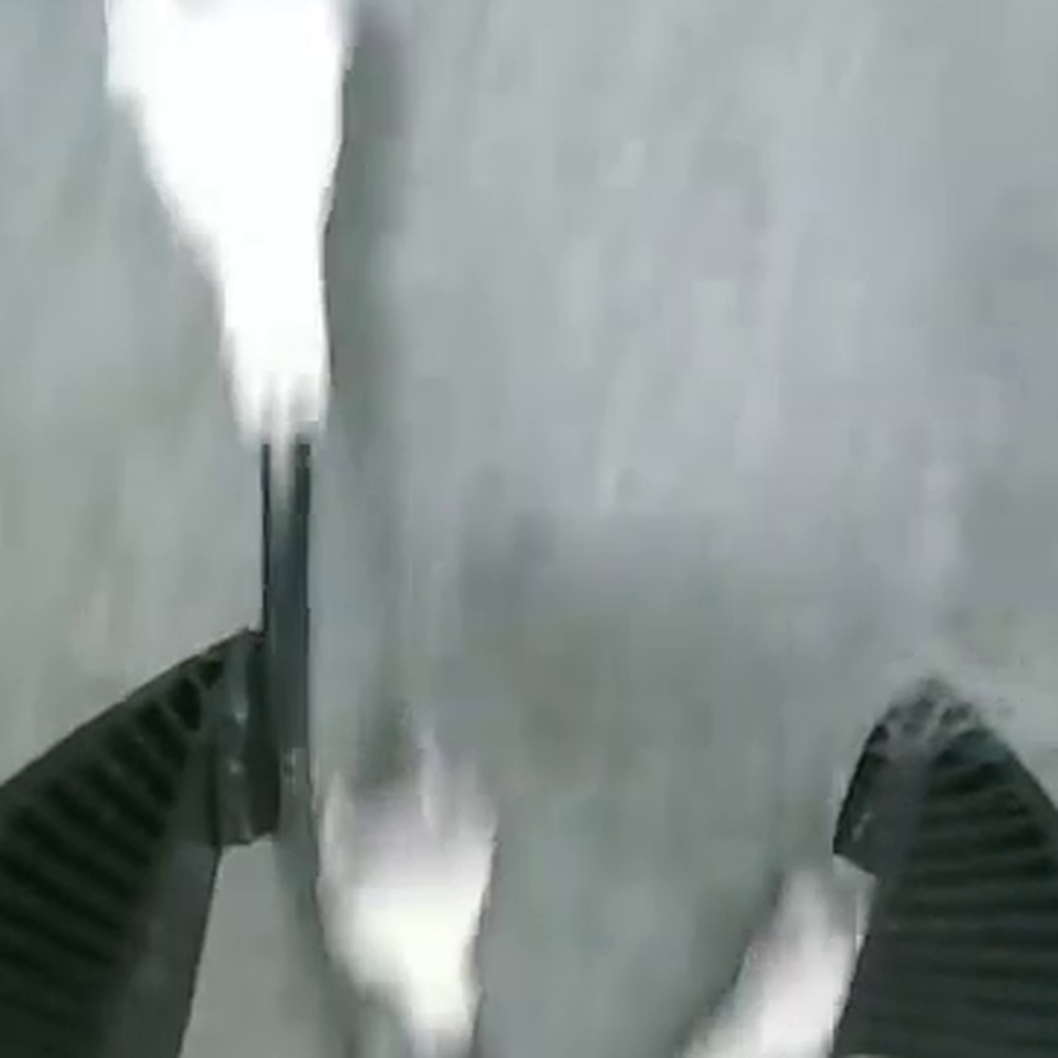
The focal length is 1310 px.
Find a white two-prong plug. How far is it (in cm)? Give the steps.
Position in the image: (226, 51)
Opposite edges: (132, 121), (340, 121)
Span in the image = 340 − 132 = 208 px
True span ≈ 2.3 cm
Depth = focal length × true span ÷ span in the image = 1310 × 2.3 ÷ 208 = 14.5 cm
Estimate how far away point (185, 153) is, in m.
0.145
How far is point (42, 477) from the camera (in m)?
0.160
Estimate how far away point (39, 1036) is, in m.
0.084
